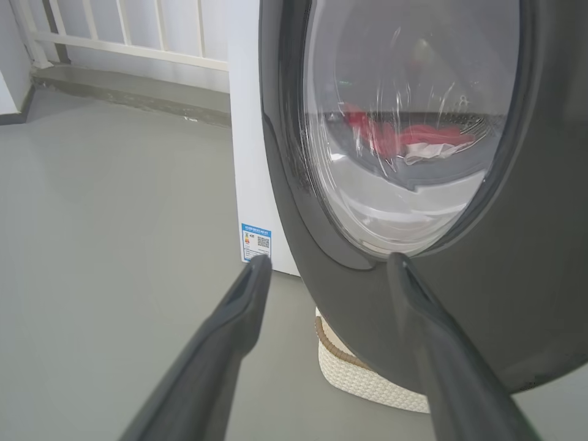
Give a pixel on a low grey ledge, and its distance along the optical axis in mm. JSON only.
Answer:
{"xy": [121, 91], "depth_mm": 1227}

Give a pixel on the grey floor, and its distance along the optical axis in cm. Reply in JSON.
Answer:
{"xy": [59, 244], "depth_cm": 70.6}

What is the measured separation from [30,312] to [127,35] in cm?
107.7

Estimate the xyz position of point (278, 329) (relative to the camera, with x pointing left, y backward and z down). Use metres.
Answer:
(0.031, -0.603, 0.223)

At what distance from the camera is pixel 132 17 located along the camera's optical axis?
117.5 centimetres

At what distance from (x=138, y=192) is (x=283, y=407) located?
688 millimetres

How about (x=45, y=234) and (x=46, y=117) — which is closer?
(x=45, y=234)

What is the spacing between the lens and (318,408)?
0.488 m

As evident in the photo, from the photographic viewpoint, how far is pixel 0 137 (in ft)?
3.388

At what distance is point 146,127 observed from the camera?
1.186 metres

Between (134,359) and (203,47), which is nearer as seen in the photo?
(134,359)

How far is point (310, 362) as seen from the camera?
1.810 ft

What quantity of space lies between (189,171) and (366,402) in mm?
819

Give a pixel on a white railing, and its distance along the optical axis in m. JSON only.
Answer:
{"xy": [129, 49], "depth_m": 1.217}

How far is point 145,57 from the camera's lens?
128.5cm

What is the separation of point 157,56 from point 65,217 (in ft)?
2.472

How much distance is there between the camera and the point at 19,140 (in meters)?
1.025

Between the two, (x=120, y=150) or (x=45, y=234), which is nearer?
(x=45, y=234)

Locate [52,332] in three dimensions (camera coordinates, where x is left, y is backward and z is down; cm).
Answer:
(42.2, -54.7, 19.8)

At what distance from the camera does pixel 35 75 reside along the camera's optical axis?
4.260 ft
